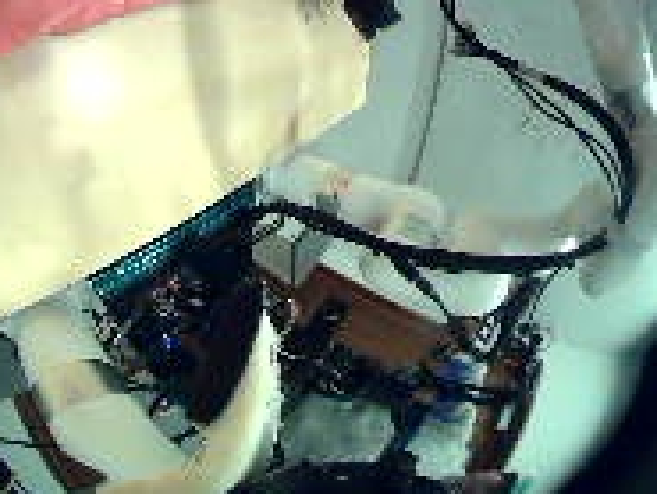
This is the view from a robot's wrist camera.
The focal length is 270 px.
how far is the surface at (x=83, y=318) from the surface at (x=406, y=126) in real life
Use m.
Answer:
1.252 metres
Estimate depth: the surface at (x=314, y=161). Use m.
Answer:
0.472 metres
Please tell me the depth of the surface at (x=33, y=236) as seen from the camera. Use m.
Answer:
0.156 metres
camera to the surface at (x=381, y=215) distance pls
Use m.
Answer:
0.436 metres
